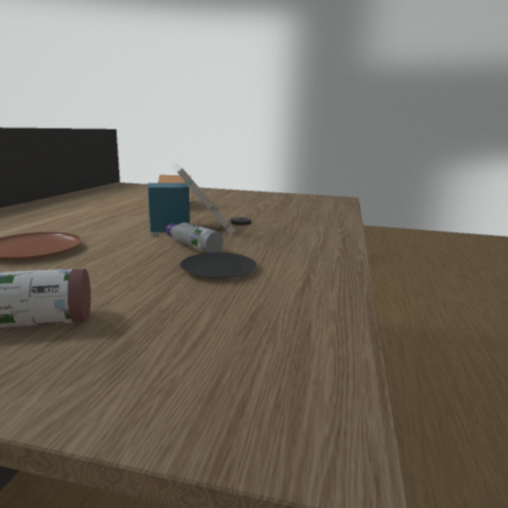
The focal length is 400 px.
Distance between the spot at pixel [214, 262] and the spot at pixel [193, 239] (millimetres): 88 mm
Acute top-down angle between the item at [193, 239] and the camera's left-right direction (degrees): 43°
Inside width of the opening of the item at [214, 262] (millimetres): 136 mm
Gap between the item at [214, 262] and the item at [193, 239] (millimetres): 9 mm
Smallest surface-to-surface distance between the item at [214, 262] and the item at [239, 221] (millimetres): 284 mm
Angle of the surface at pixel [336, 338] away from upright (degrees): 90°
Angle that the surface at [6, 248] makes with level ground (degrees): 2°
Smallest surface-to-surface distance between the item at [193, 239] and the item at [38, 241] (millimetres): 178 mm
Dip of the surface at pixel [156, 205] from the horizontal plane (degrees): 90°
